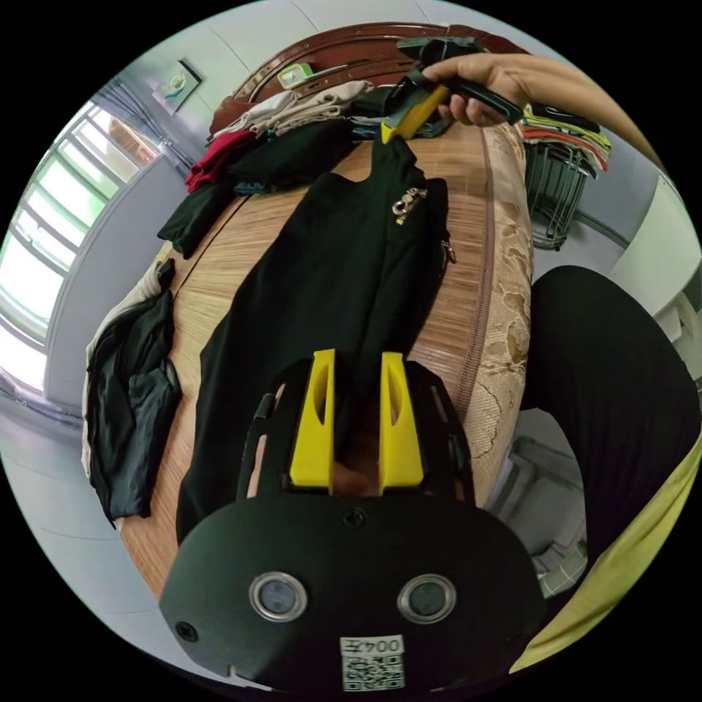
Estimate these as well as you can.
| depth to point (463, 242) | 24 cm |
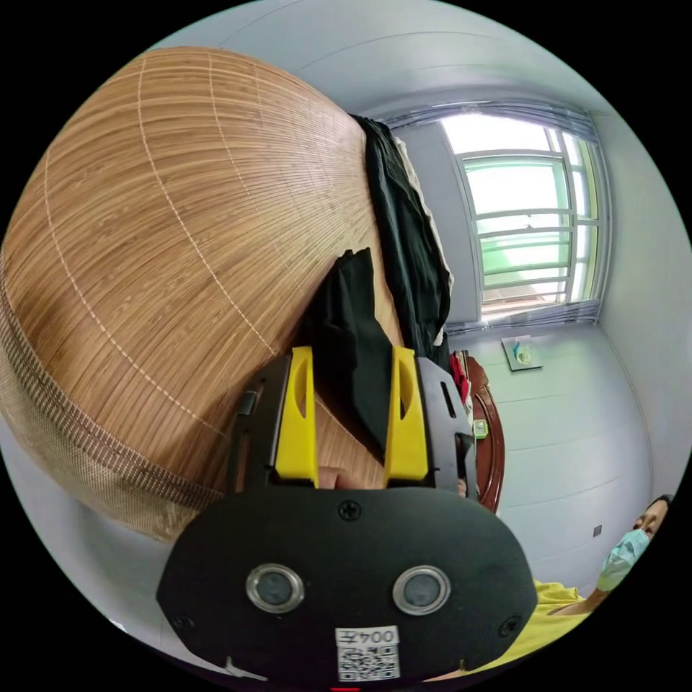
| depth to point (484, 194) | 175 cm |
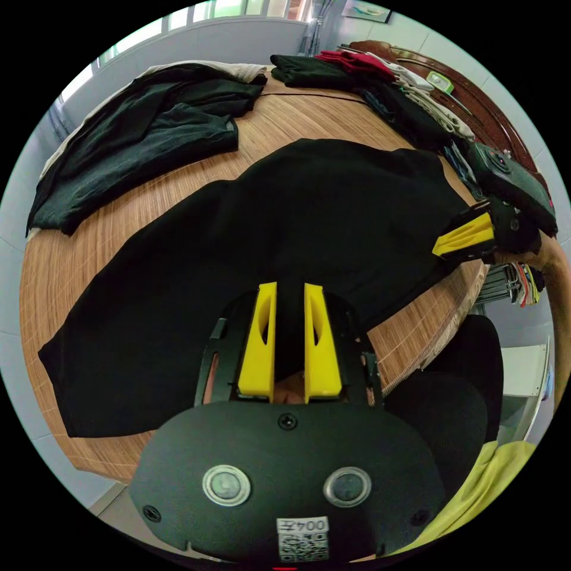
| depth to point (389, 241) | 22 cm |
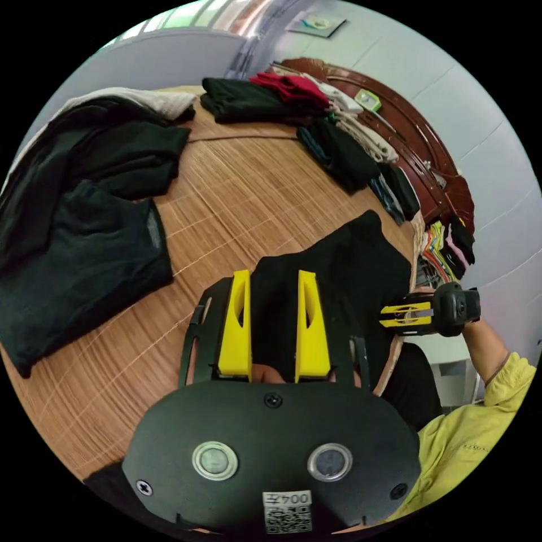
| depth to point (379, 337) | 31 cm |
